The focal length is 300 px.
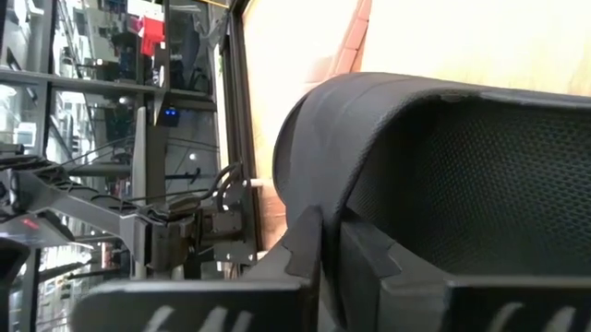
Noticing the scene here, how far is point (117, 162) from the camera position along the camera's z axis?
121.2 centimetres

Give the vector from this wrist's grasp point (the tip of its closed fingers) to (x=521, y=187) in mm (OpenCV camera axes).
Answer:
(80, -10, 13)

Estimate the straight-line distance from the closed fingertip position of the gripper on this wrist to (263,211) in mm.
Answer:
347

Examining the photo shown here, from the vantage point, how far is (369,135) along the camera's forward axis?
3.26 inches

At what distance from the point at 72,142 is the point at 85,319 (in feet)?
13.180

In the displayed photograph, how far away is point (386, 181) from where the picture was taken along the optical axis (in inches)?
5.93

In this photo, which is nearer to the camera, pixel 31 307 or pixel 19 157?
pixel 19 157

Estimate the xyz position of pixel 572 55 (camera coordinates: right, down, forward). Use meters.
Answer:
(0.125, -0.051, 0.137)

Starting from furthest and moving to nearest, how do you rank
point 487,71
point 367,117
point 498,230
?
point 487,71, point 498,230, point 367,117

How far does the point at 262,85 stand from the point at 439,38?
11.89 inches

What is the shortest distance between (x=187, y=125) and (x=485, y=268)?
3549 mm

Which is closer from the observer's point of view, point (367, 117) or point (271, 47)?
point (367, 117)

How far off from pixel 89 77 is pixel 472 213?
3962 millimetres

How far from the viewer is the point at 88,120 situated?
3.234 m

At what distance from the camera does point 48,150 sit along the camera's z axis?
10.211 ft

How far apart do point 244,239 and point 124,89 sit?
3538mm

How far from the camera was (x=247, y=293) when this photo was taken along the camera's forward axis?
34 millimetres

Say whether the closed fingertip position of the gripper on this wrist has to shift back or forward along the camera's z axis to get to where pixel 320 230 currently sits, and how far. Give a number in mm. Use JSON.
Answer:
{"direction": "back", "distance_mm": 25}

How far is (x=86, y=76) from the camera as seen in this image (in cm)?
315.2

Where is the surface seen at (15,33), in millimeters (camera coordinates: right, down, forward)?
(-2787, -1290, 2886)

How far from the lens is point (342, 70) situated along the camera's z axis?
10.96 inches

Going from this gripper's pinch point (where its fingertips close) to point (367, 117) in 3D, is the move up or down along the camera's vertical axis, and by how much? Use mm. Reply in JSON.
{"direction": "up", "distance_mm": 33}

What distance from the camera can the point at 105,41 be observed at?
10.464 feet

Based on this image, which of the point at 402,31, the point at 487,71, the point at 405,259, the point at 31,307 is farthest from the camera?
the point at 31,307

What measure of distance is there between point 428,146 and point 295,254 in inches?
4.02

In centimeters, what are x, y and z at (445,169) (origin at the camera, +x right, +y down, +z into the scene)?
(6.8, 0.1, 14.0)

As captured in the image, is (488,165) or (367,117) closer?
(367,117)
